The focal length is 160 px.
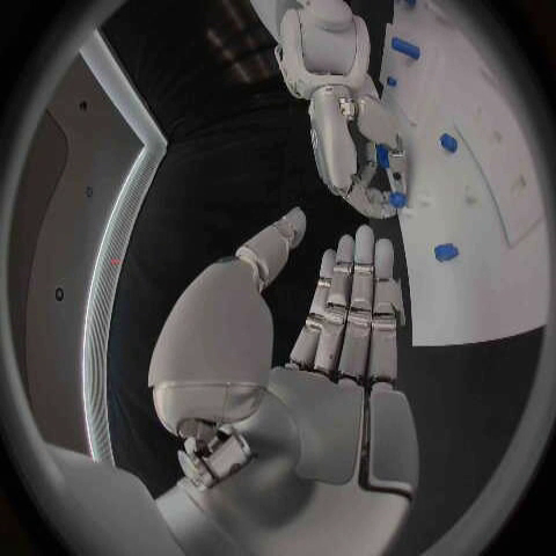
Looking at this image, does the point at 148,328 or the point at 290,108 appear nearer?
the point at 148,328

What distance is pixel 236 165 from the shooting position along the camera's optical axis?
3.187 feet

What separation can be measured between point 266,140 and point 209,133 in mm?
723

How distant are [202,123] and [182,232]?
118.1cm

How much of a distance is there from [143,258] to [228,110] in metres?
1.380

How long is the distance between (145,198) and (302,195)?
150.3 cm

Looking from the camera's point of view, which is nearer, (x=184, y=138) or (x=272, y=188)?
(x=272, y=188)

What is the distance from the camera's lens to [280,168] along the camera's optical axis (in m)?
0.882

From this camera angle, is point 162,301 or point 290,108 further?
point 290,108

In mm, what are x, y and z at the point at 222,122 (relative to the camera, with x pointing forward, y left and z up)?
(1239, 575, 1260)

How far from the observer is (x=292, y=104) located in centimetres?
112.0

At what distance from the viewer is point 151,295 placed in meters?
0.781

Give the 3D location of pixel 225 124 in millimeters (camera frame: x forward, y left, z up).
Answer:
(1212, 533, 1201)

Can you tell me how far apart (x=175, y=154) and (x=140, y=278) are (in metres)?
1.132

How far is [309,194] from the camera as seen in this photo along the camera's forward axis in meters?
0.766

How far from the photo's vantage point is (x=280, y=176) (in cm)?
86.0

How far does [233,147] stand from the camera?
105.1 centimetres

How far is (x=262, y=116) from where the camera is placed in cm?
113.1

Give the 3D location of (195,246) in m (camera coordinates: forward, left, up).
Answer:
(0.823, 0.484, 0.147)

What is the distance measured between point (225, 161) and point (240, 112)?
2.263 feet

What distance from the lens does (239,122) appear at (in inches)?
46.22
